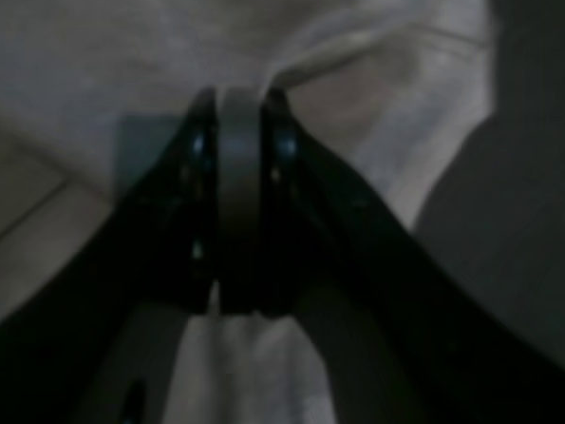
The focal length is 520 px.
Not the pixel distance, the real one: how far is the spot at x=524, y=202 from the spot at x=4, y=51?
Roughly 16.3 cm.
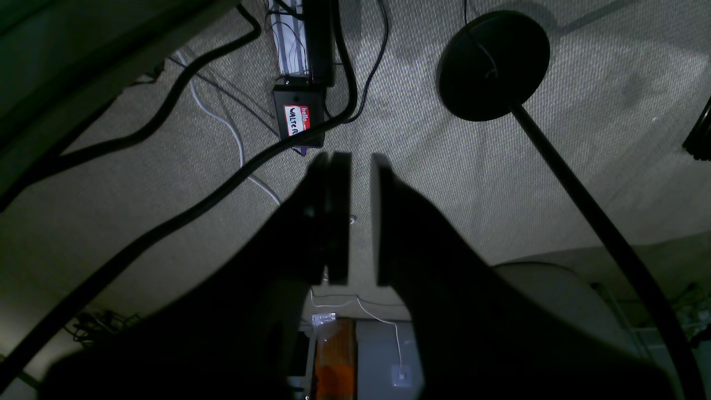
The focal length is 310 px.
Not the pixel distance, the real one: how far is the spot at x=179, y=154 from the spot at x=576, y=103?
Roughly 83.7 cm.
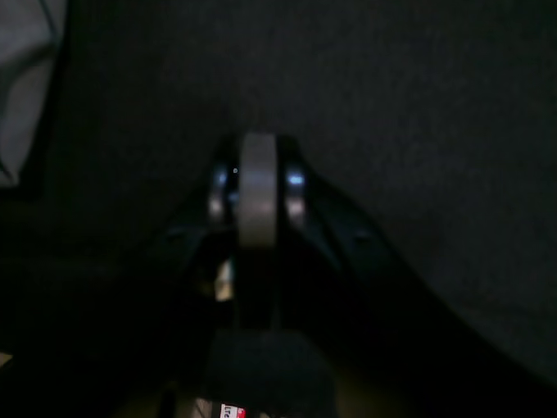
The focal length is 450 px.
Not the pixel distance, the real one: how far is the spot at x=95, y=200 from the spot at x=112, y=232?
Roughly 1.5 cm.
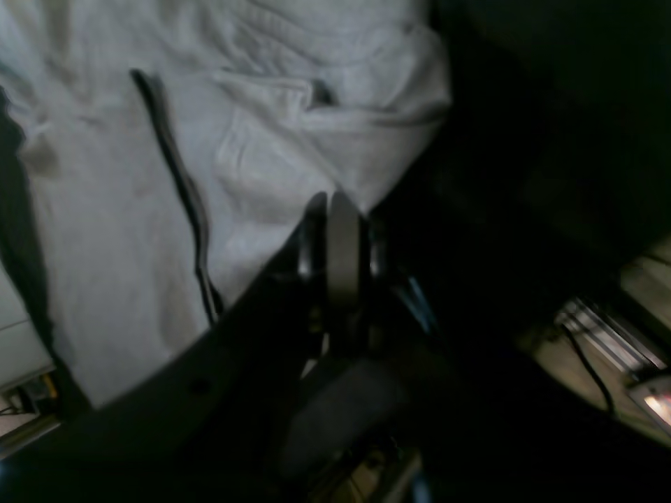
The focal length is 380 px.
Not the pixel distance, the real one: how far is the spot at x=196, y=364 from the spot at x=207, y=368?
Roughly 0.2 cm.
